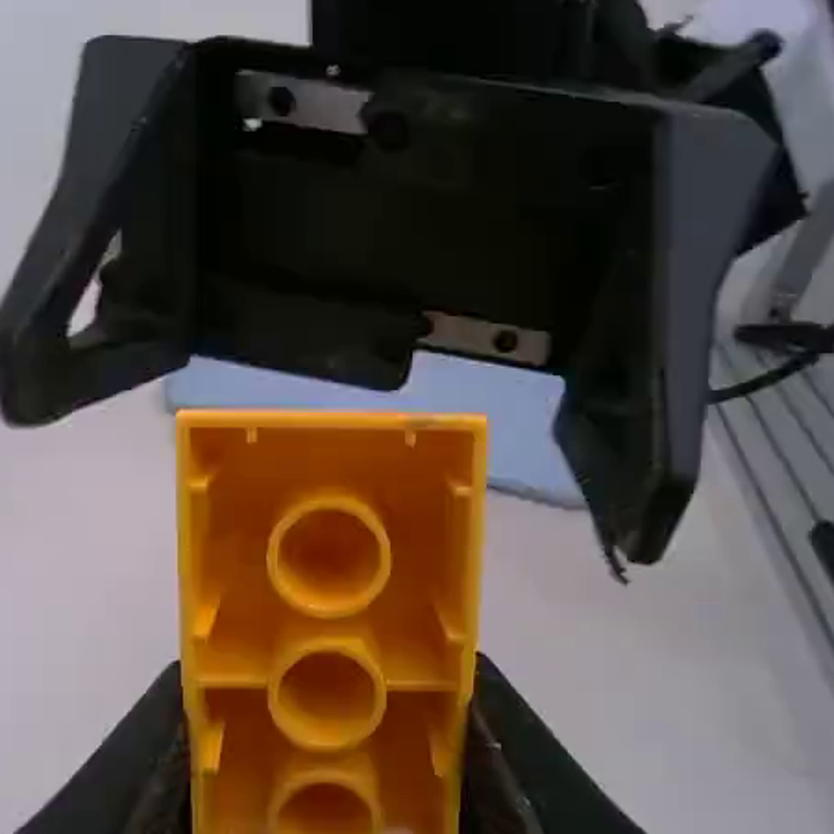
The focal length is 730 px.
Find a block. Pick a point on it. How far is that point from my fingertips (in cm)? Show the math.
Where the fingertips would meet: pixel (328, 696), depth ≈ 9.5 cm
Block: pixel (331, 524), depth ≈ 8.3 cm
Ahead = object depth - fingertip depth = 8.3 - 9.5 = -1.2 cm
Right of the fingertips ≈ 0.0 cm
Down from the fingertips ≈ -2.4 cm
Total distance = √(ahead² + right² + down²) = √((-1.2)² + 0.0² + (-2.4)²) = 2.7 cm
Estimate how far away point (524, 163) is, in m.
0.14
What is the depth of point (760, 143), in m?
0.12
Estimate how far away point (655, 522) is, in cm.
8.6
